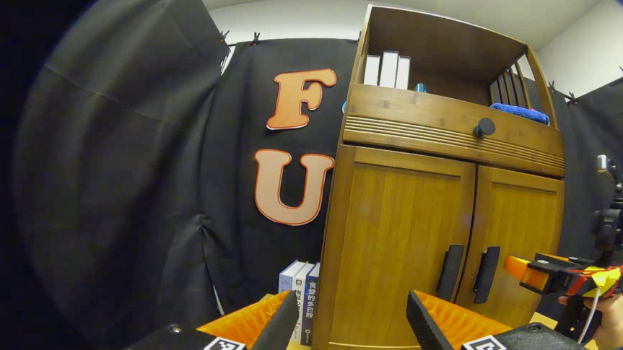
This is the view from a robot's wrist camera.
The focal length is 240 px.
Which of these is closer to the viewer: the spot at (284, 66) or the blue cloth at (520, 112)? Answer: The blue cloth at (520, 112)
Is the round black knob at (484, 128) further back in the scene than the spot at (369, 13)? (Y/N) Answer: N
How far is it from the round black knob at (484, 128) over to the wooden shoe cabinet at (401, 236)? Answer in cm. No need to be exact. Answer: Approx. 29 centimeters
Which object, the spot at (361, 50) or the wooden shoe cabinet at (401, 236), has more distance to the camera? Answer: The spot at (361, 50)
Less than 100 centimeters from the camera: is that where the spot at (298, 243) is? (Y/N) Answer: Y
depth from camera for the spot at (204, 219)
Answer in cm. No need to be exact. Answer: Approx. 86 centimeters
